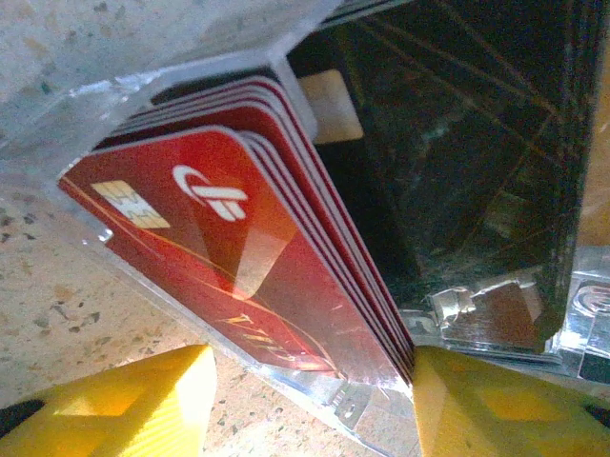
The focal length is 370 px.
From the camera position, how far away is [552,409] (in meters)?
0.06

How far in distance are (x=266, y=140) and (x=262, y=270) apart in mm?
25

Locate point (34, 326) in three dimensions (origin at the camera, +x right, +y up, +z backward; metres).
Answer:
(-0.057, -0.021, -0.077)

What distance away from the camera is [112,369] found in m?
0.07

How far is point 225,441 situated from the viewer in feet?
0.43

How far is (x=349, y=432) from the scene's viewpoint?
197mm

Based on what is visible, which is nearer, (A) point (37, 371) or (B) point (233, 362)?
(A) point (37, 371)

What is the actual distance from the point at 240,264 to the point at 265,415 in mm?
105

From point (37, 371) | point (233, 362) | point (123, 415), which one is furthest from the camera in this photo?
point (233, 362)

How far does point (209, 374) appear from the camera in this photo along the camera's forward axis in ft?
0.29

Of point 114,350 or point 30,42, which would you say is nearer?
point 30,42

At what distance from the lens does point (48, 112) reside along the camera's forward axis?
6.9cm

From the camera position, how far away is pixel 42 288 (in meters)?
0.08

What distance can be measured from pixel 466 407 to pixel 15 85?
96mm

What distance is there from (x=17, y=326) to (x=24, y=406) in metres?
0.02

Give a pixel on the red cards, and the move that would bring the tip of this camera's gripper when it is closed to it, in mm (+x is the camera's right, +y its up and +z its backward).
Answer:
[210,257], offset (-17, 29, 32)

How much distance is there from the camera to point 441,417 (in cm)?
7.1

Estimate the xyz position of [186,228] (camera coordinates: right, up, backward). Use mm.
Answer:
(-18, 0, -56)
